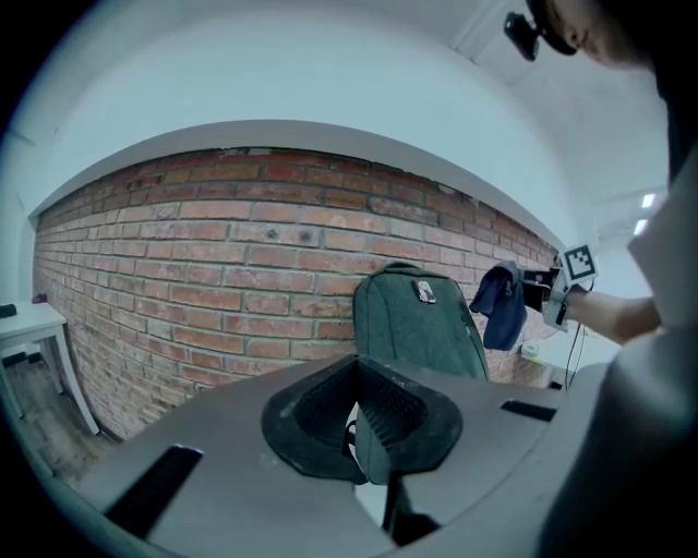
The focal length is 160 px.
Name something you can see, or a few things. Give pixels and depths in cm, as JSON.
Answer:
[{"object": "backpack", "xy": [420, 322], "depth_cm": 28.1}]

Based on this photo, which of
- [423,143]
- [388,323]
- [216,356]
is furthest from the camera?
[216,356]

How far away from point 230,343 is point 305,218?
0.382 metres

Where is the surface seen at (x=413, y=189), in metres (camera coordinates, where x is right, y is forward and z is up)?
(0.197, 0.461, 0.278)

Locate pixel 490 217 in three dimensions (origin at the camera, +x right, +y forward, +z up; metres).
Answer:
(0.582, 0.544, 0.251)

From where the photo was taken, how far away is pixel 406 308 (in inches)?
11.76

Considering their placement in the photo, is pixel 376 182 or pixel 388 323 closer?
pixel 388 323

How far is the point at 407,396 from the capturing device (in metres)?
0.063

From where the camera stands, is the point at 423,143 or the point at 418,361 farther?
the point at 423,143

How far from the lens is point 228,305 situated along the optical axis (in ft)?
1.160

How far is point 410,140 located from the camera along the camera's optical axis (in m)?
0.301

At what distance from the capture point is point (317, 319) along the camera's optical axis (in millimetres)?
403

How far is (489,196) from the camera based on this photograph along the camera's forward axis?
17.08 inches

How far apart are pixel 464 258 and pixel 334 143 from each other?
53.6 cm

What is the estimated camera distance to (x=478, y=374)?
0.217 m

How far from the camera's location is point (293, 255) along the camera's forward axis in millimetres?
391

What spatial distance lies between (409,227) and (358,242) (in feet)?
0.547

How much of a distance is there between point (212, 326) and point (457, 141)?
832 mm
